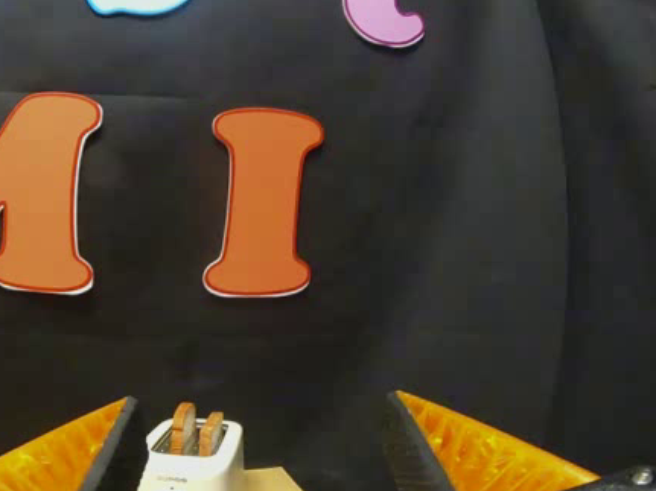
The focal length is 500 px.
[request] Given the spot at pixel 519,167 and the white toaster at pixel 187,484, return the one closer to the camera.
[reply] Measured from the camera, the closer of the spot at pixel 519,167 and the white toaster at pixel 187,484 is the white toaster at pixel 187,484.
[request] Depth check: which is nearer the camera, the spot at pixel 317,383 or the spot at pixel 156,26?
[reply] The nearer to the camera, of the spot at pixel 317,383 and the spot at pixel 156,26, is the spot at pixel 156,26.
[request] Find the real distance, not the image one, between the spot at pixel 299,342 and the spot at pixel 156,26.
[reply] The segment joining the spot at pixel 299,342 and the spot at pixel 156,26 has a length of 60.1 centimetres.
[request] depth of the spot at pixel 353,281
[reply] In this image, the depth of the spot at pixel 353,281 is roughly 76.1 centimetres.
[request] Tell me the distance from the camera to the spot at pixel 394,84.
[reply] In this image, the depth of the spot at pixel 394,84 is roughly 76.3 centimetres.
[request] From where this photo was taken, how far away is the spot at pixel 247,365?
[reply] The camera is separated from the spot at pixel 247,365 by 73.3 centimetres.
